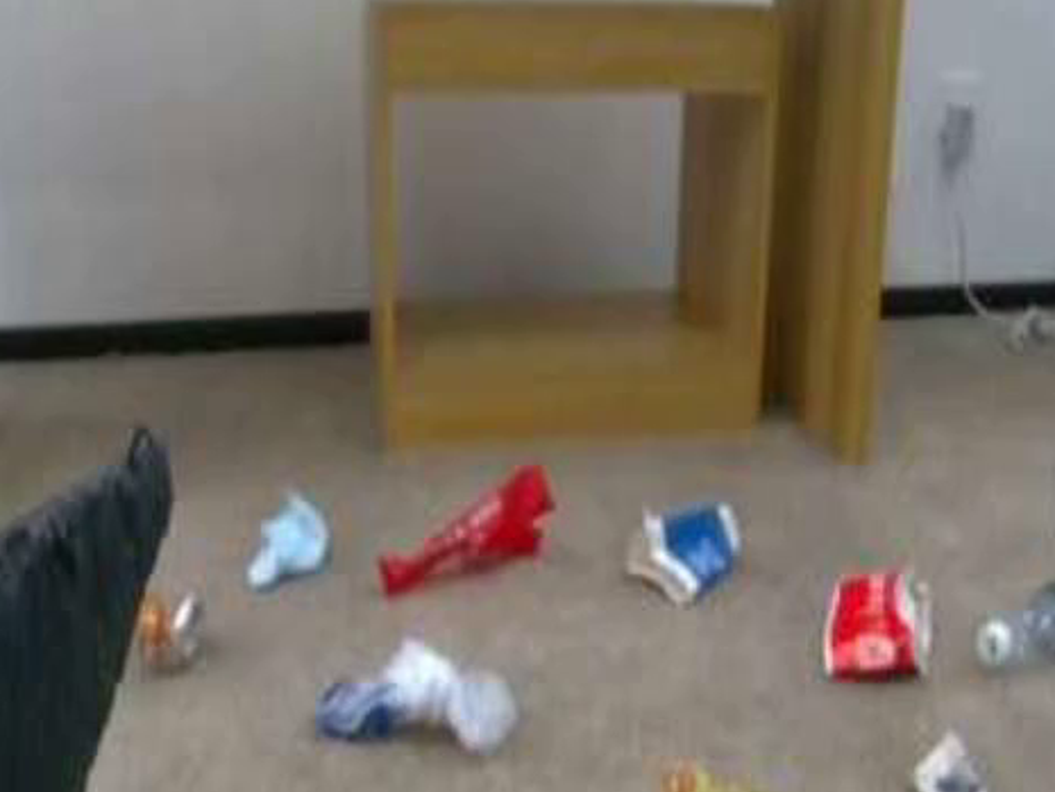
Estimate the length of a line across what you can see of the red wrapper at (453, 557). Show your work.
Actual size ~ 20.7 cm
Opposite edges: (395, 595), (552, 495)
Size in pixels = sqrt((552 - 395)**2 + (595 - 495)**2) = 186 px
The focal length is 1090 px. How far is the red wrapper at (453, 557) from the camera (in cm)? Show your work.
Distance from the camera = focal length * actual size / size in pixels = 1090 * 20.7 / 186 = 121.3 cm
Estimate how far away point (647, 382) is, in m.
1.648
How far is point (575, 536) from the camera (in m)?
1.373
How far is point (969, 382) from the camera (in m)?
1.891
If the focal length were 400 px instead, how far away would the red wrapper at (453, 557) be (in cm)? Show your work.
Distance from the camera = focal length * actual size / size in pixels = 400 * 20.7 / 186 = 44.5 cm
